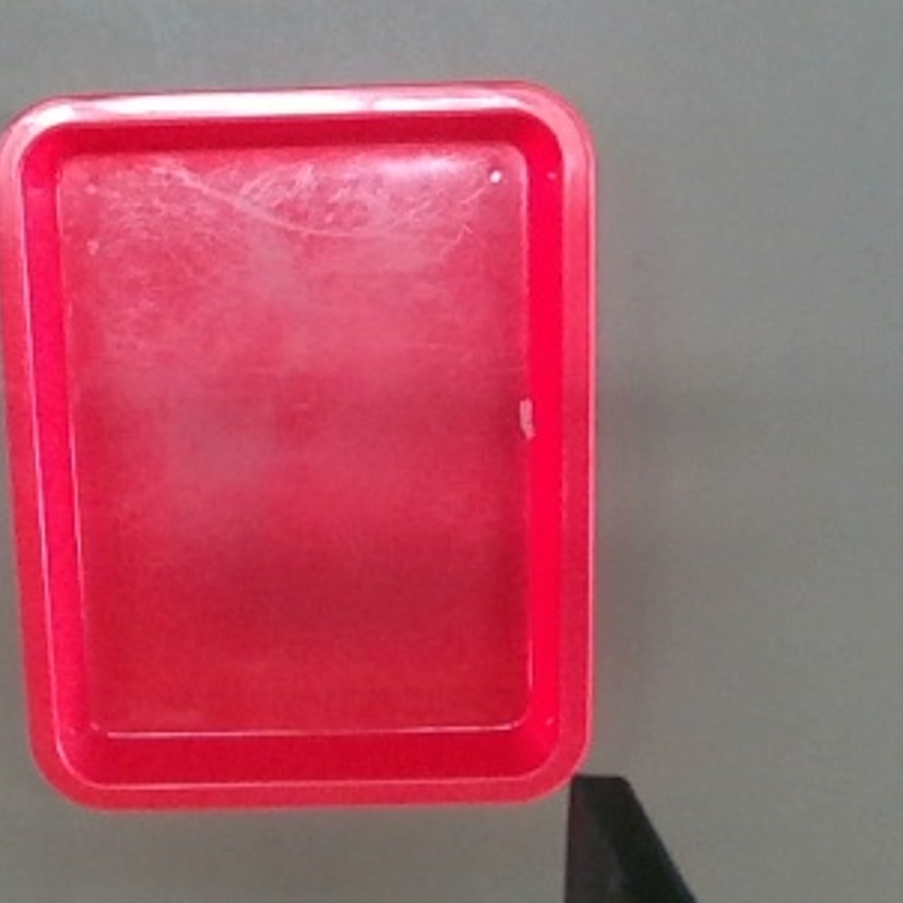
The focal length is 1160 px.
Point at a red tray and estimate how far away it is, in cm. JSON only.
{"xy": [297, 312], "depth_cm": 54.8}
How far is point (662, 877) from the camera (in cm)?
12.1
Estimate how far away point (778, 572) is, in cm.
56.3
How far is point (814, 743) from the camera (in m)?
0.576
